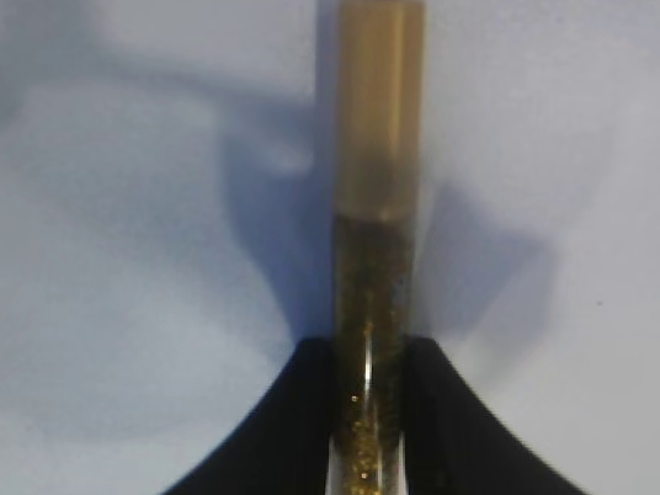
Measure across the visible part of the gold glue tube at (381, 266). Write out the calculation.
Physical size ~ 1.3 cm
Edge pixels: (333, 265), (411, 267)
Size in the image = sqrt((411 - 333)**2 + (267 - 265)**2) = 78 px
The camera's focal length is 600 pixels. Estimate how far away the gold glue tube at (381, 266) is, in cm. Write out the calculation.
Depth = focal length * physical size / size in the image = 600 * 1.3 / 78 = 10.0 cm
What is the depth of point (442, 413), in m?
0.089
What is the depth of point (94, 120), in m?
0.095
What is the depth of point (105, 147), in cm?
9.7
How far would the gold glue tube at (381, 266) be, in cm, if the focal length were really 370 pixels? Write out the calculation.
Depth = focal length * physical size / size in the image = 370 * 1.3 / 78 = 6.2 cm
